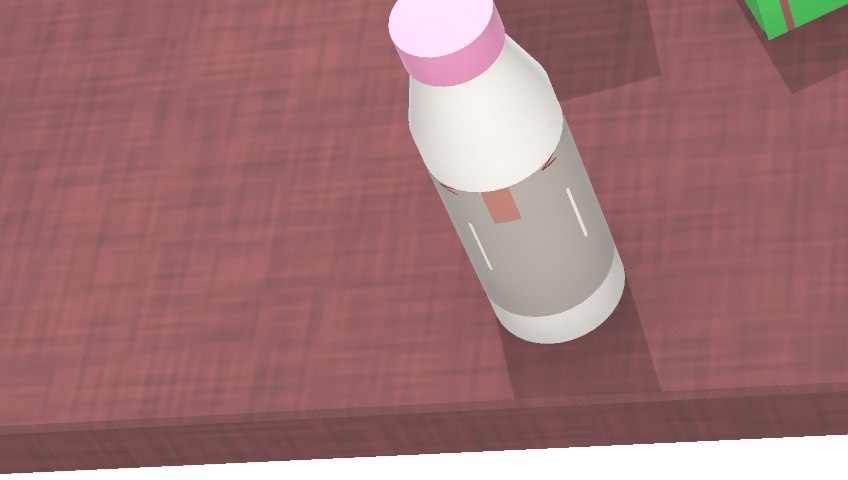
[request] What's the as-the-crow-flies distance from the bottle seen at (507,170) to the spot at (380,91), in inches?
[reply] roughly 6.2 inches
[request] How far off is the bottle seen at (507,170) from whoever took this picture, in inches?
[reply] roughly 31.0 inches
[request] Work out how far the spot at (623,266) is from the camera's viewpoint. Use inches.
[reply] roughly 34.1 inches
[request] checking depth order, the spot at (380,91) or the spot at (354,476) nearer the camera?
[reply] the spot at (380,91)
[request] What's the 3D distance the spot at (559,88) to the spot at (623,266), in inches?
[reply] roughly 3.1 inches
